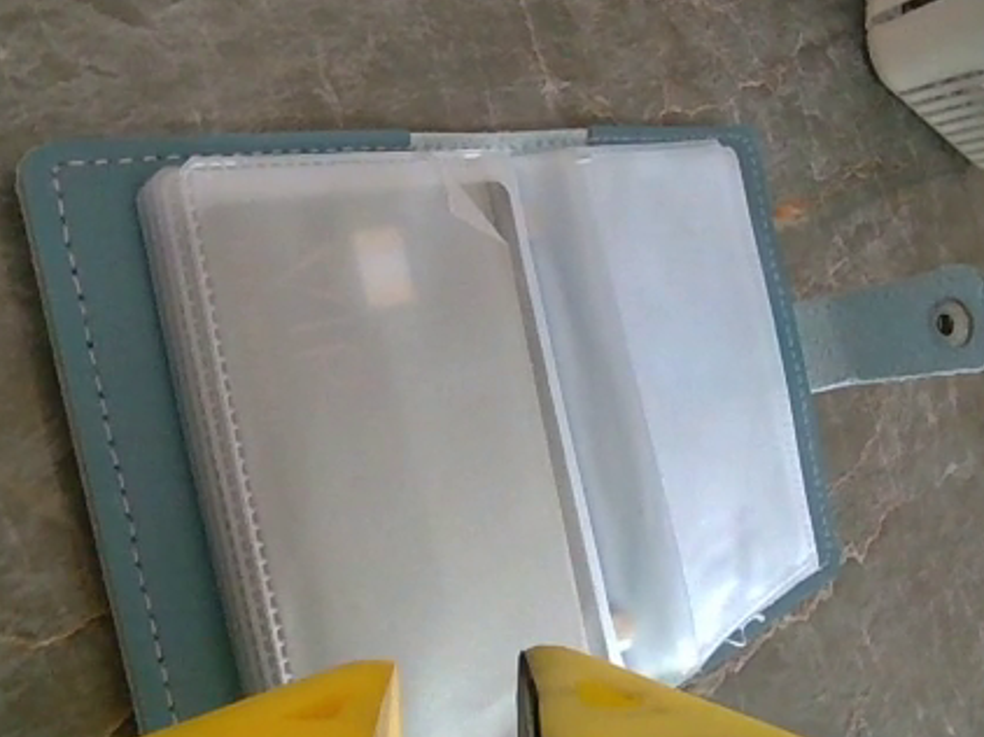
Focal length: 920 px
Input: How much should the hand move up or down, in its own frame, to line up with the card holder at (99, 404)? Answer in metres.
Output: The gripper should go 0.021 m up.
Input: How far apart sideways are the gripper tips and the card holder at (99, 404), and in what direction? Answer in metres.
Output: Approximately 0.042 m to the left.
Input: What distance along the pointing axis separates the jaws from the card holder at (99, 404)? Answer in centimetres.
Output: 2.4 cm in the pointing direction.
